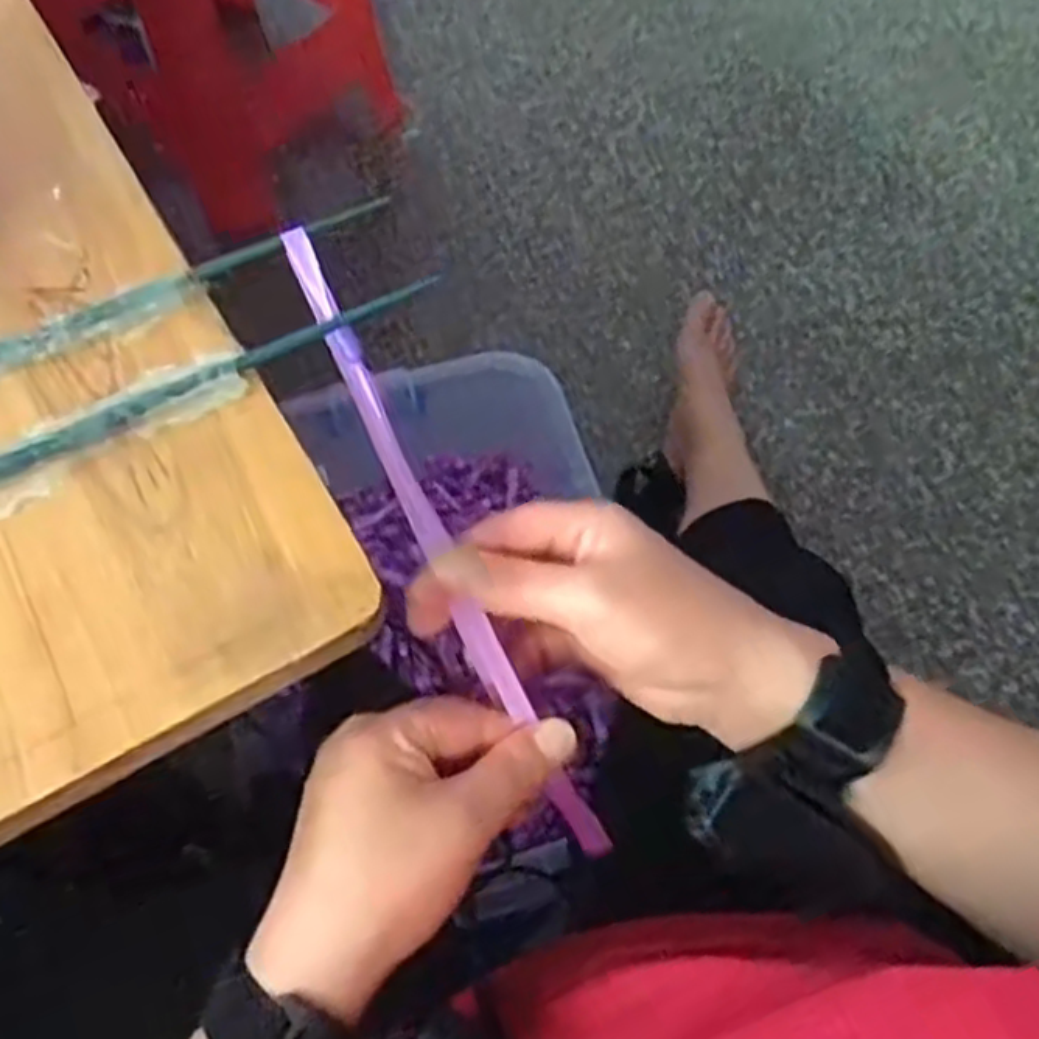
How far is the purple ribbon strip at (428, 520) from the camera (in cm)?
38.4
